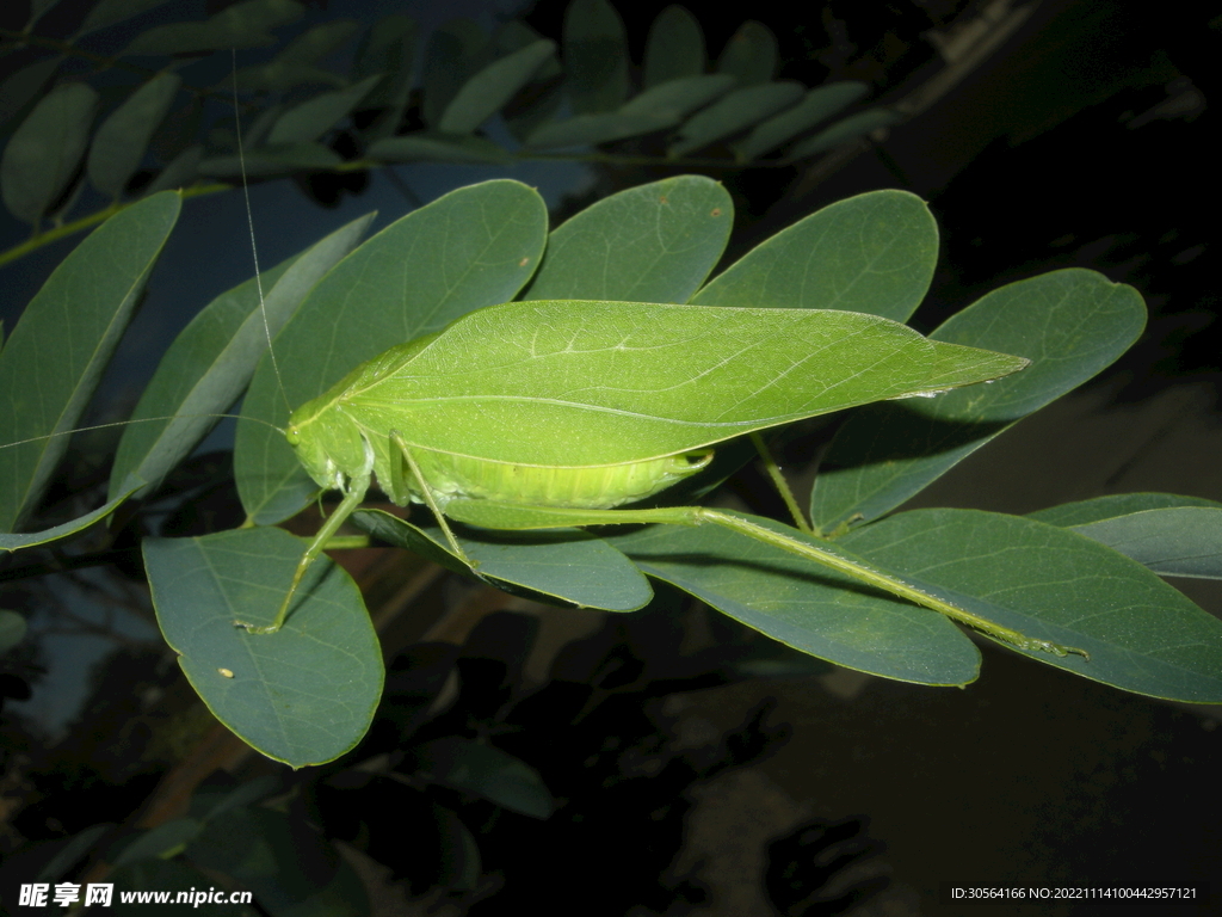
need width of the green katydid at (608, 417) Roughly 1.5 centimetres.
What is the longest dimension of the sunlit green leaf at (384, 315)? Estimated 3.0 centimetres.
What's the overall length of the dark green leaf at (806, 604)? I'd put the dark green leaf at (806, 604) at 2.5 centimetres.
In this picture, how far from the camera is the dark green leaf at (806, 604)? Estimated at 5.2 centimetres.
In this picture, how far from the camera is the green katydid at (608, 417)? Roughly 5.9 centimetres.
